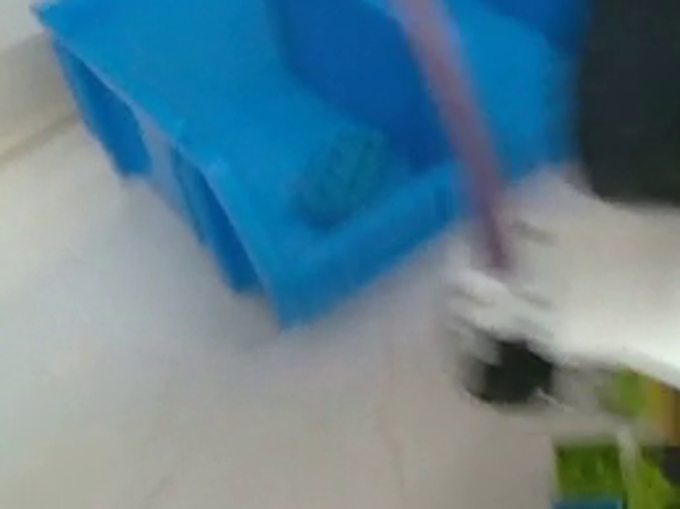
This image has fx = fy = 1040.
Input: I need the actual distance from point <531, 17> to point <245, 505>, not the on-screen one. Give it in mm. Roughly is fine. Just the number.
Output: 401
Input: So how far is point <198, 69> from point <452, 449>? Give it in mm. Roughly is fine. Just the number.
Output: 321
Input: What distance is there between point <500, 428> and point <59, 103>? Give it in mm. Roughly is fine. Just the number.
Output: 404
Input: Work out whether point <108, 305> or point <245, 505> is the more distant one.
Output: point <108, 305>
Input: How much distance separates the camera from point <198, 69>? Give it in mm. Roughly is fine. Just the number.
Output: 687
